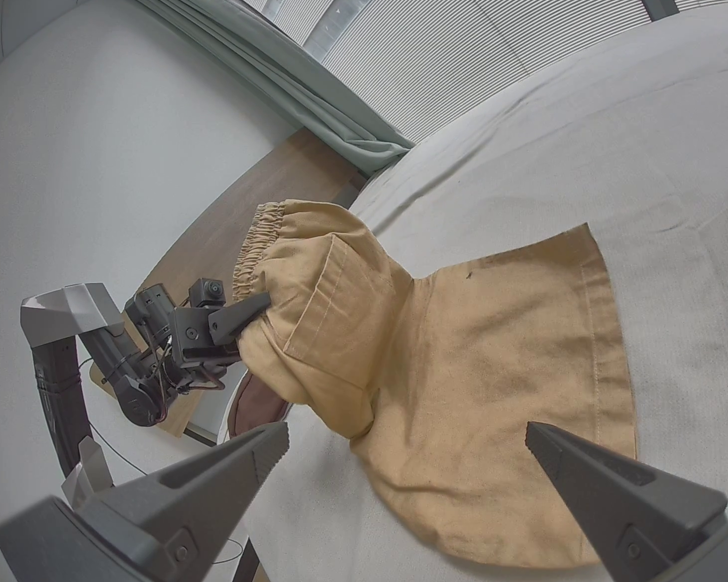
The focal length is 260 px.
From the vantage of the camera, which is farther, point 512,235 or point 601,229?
point 512,235

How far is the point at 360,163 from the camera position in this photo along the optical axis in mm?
1281

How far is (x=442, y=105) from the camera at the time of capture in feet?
3.224

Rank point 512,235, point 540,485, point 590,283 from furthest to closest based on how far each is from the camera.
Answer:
point 512,235, point 590,283, point 540,485

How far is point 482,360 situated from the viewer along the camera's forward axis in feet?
0.630

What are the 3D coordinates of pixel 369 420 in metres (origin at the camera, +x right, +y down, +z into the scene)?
(0.003, 0.128, 0.240)

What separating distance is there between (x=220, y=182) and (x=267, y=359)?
1140 millimetres

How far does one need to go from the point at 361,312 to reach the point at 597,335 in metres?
0.191

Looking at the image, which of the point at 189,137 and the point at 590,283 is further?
the point at 189,137

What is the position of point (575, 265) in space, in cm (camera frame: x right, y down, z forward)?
(16.8, -2.2, 16.3)

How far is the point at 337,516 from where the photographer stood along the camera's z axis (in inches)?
8.61

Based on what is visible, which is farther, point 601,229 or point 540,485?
point 601,229

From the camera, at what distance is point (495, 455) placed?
146 mm

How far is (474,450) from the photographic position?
15.8 centimetres

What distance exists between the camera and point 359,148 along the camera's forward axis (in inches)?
47.22

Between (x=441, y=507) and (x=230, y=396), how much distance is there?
3.107 feet

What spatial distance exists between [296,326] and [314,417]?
246mm

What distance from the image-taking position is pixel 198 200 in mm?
970

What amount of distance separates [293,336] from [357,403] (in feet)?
0.295

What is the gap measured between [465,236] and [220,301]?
12.62 inches

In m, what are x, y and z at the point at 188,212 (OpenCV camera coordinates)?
(-0.720, -0.316, 0.941)

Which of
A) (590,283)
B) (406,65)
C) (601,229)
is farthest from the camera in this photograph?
(406,65)

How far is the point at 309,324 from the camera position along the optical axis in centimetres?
20.1
